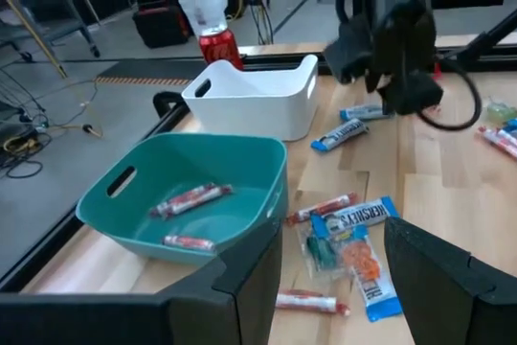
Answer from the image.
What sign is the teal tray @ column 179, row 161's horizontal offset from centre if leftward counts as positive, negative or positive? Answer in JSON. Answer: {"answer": "positive"}
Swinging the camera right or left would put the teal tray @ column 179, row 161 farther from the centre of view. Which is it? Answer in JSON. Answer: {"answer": "right"}
